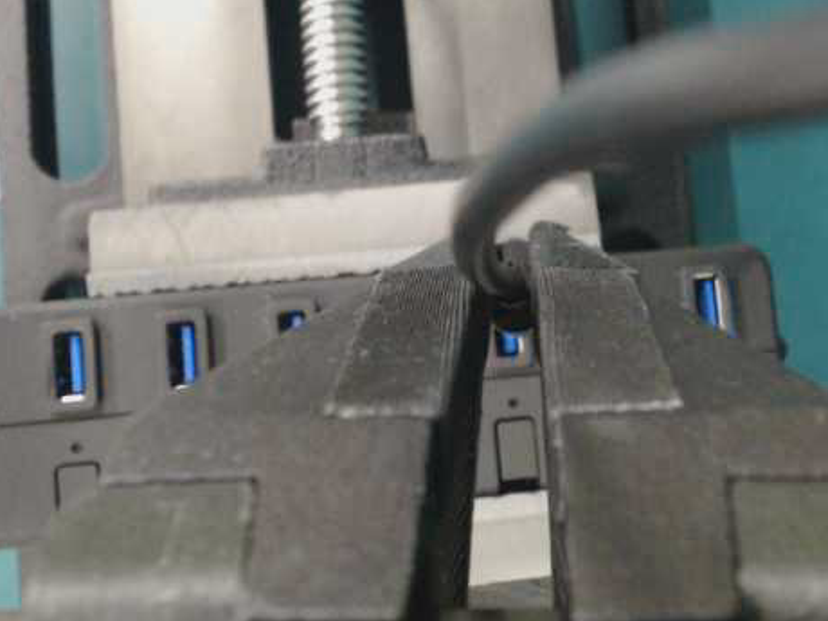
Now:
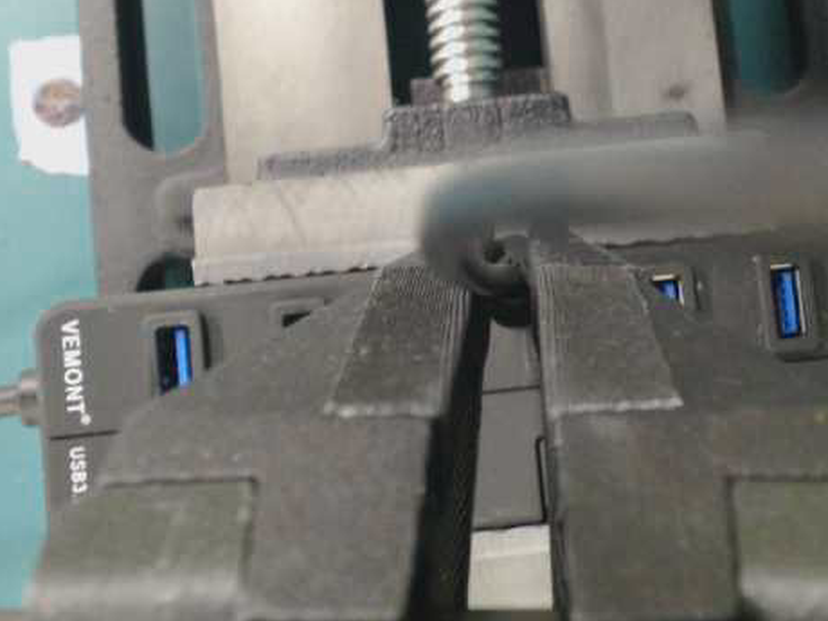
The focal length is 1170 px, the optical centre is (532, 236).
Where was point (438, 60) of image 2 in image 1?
[312, 103]
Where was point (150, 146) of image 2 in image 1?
[55, 176]
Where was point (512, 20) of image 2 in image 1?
[378, 70]
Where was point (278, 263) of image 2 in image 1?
[163, 278]
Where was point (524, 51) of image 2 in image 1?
[395, 97]
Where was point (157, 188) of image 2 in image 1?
[60, 212]
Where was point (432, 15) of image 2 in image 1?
[308, 64]
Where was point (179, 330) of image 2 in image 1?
[73, 335]
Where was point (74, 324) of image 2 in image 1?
out of view
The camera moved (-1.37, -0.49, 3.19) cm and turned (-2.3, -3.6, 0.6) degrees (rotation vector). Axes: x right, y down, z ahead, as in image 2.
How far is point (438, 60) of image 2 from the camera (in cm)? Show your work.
In image 1: (312, 103)
Lens distortion: small
With the camera's turn undone = (312, 103) rotated by (2.3, 3.6, -0.6) degrees = (385, 59)
Disparity in x = 385 - 438 = -53 px
Pixels from centre = 385 - 532 = -147 px
Depth = (focal length * move right - pixels from centre * move ahead) / disparity = (1170 * (-1.37) - (-147) * 3.19) / (-53) = (-1602.9 - (-468.93)) / (-53) = -1133.97 / (-53) = 21.4 cm
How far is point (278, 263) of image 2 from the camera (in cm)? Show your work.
In image 1: (163, 278)
Lens distortion: small
With the camera's turn undone = (163, 278) rotated by (2.3, 3.6, -0.6) degrees = (243, 234)
Disparity in x = 243 - 278 = -35 px
Pixels from centre = 243 - 532 = -289 px
Depth = (focal length * move right - pixels from centre * move ahead) / disparity = (1170 * (-1.37) - (-289) * 3.19) / (-35) = (-1602.9 - (-921.91)) / (-35) = -680.99 / (-35) = 19.5 cm
